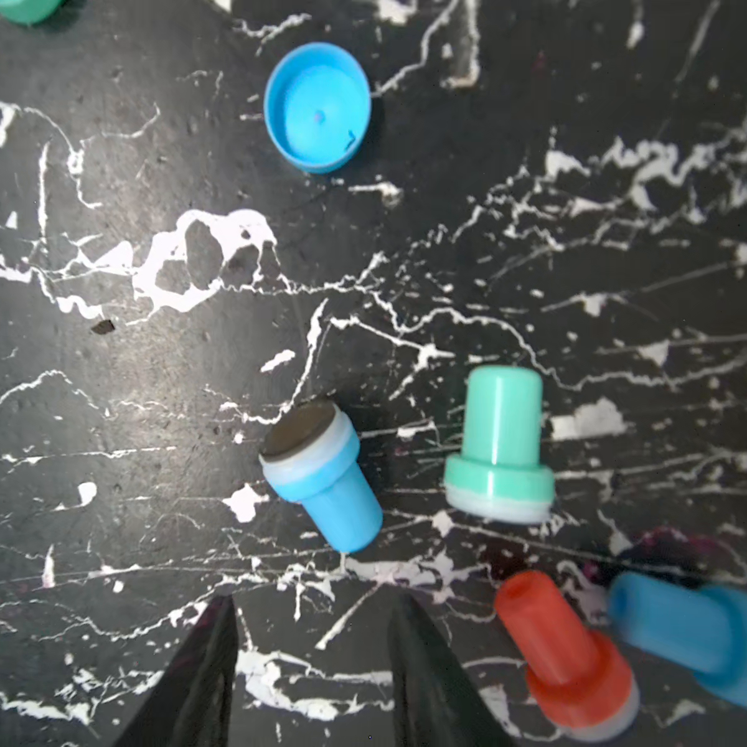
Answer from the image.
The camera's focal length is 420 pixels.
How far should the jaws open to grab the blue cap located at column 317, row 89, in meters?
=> 0.027 m
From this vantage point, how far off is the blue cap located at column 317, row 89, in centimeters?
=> 10.9 cm
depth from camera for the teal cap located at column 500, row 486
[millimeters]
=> 98 mm
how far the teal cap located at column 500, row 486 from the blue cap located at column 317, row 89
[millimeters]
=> 104 mm
